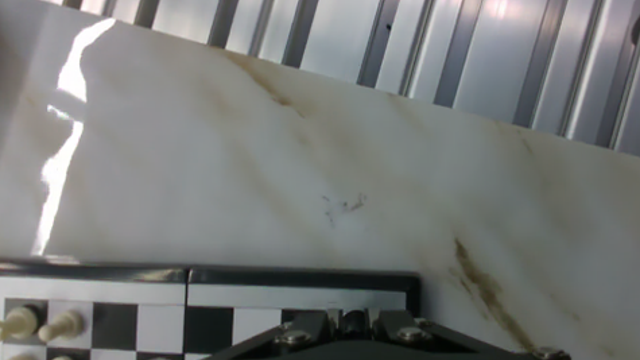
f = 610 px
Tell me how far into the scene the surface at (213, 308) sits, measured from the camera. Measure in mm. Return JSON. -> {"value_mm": 291}
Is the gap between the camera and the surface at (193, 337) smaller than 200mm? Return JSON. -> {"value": false}
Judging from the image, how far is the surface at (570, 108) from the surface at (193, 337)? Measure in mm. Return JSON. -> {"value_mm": 209}
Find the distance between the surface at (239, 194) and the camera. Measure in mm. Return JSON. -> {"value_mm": 306}
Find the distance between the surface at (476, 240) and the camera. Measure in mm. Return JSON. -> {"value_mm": 289}
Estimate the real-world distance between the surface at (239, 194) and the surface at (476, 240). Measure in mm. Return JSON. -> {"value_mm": 118}
